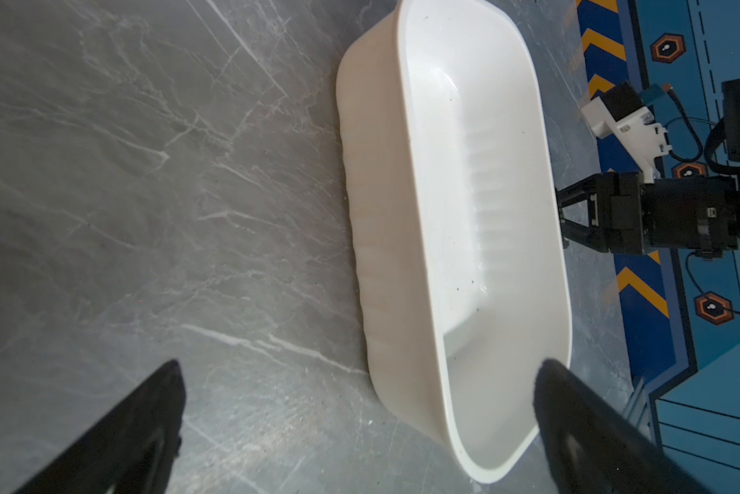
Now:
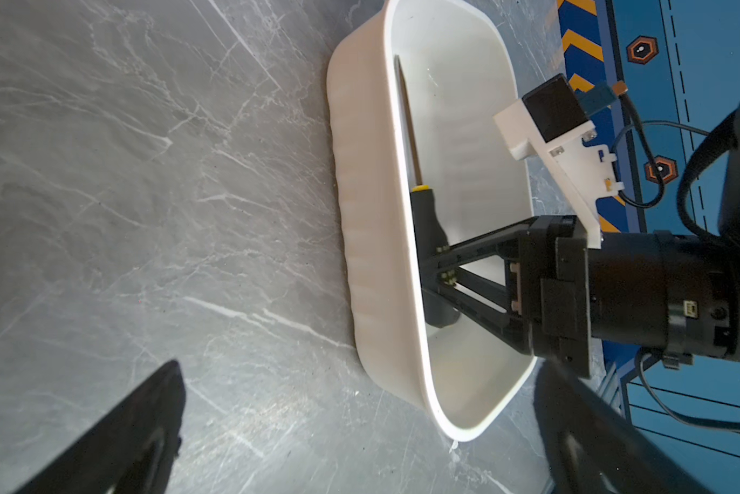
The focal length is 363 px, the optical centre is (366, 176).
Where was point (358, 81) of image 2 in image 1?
[369, 87]
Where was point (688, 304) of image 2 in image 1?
moved
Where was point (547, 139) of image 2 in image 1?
moved
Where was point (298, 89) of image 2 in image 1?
[306, 96]
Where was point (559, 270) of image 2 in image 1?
moved
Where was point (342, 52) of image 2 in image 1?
[353, 55]
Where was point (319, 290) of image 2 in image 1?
[329, 311]
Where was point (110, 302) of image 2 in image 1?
[100, 333]
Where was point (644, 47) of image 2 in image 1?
[670, 45]
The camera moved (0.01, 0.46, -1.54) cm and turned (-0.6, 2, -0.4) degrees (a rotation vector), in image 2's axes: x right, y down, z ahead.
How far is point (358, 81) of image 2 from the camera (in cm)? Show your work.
Same point in image 1: (369, 87)
Lens distortion: small
Without the rotation = (369, 87) rotated by (0.6, -2, 0.4) degrees = (357, 83)
Disparity in y = 83 - 81 = 2 px, too small to triangulate
Estimated depth ≈ 20.7 cm
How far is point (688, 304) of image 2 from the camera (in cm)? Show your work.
Same point in image 1: it moved, so can't triangulate
Estimated depth ≈ 18.1 cm
